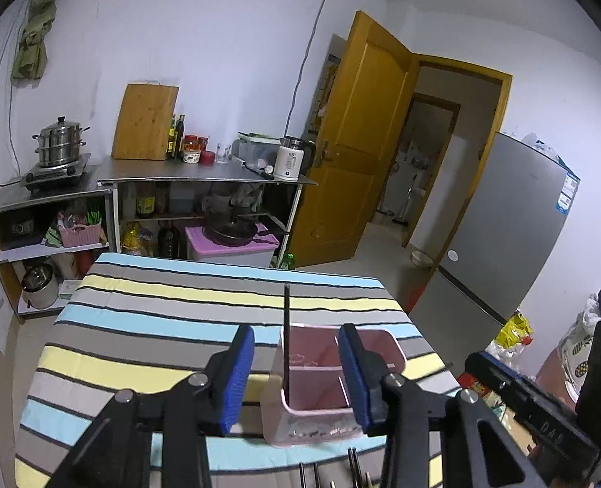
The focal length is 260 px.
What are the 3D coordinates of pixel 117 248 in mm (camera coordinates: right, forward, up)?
(-858, 983, -4)

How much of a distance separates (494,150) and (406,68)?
3.722 feet

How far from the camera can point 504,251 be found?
2.938 feet

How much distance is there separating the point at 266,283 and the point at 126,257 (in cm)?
34.3

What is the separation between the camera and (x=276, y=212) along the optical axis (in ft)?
5.643

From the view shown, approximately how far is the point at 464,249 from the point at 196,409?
1.304 meters

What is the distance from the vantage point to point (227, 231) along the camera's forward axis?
1407mm

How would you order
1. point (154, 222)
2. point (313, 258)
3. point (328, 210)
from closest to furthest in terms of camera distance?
point (154, 222) → point (328, 210) → point (313, 258)

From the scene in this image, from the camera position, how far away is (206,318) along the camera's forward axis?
412mm

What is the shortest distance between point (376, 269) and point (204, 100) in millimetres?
2008

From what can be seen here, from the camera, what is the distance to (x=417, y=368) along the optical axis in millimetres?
419

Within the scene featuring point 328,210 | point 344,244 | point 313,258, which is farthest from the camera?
point 344,244

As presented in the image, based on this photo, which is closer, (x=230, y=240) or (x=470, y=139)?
(x=230, y=240)

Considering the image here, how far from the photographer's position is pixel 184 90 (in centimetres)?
117.3

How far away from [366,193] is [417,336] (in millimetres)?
1661

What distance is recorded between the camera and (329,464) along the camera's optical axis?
0.776 ft

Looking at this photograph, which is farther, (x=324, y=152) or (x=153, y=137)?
(x=324, y=152)

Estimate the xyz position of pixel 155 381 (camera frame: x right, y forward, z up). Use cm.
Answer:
(-20.0, 27.2, -18.5)

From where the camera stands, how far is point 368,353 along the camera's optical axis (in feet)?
0.306

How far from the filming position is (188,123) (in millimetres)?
1292

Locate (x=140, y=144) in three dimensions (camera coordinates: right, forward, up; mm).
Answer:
(-864, 1131, 566)

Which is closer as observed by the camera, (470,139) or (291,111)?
(291,111)

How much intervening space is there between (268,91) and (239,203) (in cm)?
78.6
